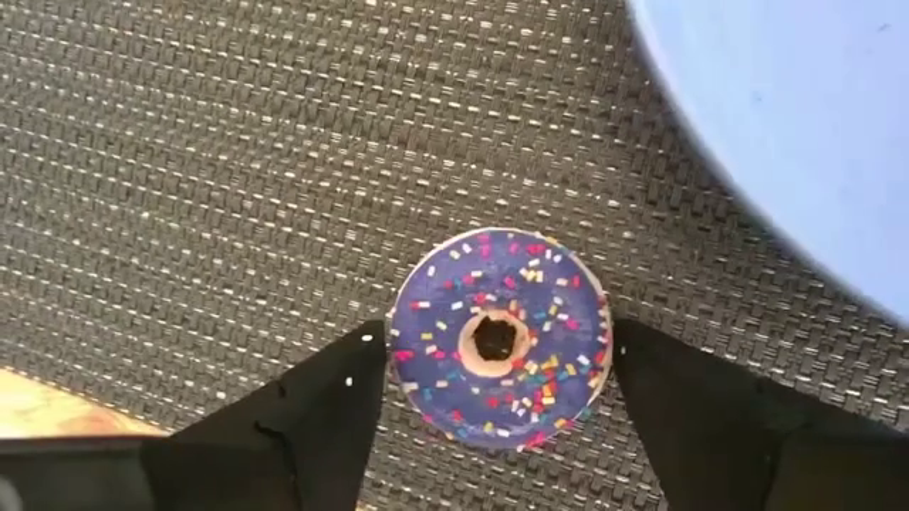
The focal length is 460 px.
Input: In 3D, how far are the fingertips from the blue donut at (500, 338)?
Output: about 11 millimetres
